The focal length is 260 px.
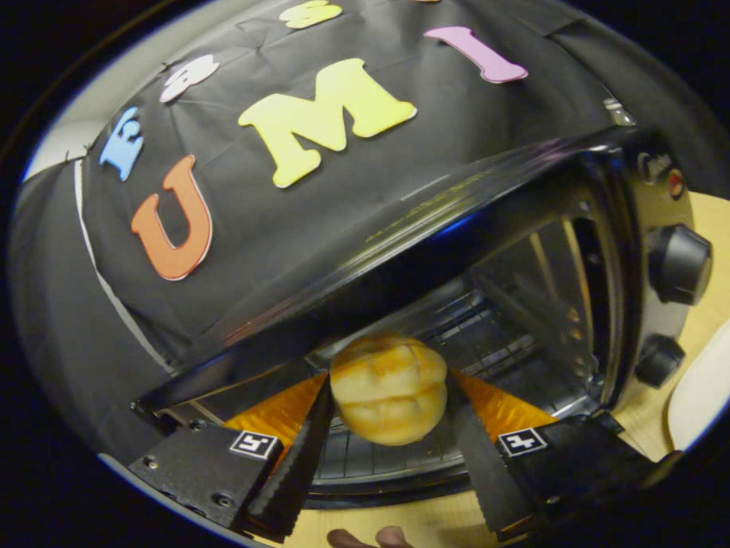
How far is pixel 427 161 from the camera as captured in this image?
1.597 ft

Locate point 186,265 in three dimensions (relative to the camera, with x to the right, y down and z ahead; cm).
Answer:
(-47.6, -2.5, 56.2)

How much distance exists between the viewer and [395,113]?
0.464m

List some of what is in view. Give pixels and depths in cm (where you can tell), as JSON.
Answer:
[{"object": "white plate", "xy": [708, 381]}, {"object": "bread roll", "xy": [388, 389], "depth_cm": 11.3}]

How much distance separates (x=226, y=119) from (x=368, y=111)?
14.18 inches

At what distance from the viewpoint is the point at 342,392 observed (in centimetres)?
12.0

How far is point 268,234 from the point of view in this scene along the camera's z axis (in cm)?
52.9

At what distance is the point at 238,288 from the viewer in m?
0.566

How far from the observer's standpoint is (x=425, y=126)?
1.541 ft

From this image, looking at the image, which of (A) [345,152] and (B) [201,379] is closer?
(B) [201,379]

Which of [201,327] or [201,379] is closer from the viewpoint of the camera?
[201,379]

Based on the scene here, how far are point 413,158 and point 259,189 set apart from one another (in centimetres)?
34.3

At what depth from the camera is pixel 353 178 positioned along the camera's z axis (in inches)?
19.46

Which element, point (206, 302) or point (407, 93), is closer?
point (407, 93)

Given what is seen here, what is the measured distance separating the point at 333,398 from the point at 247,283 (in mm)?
510

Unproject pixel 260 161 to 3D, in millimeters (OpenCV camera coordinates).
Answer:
(-238, -284, 491)

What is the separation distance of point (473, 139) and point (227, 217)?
0.593 m

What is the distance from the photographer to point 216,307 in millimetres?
581
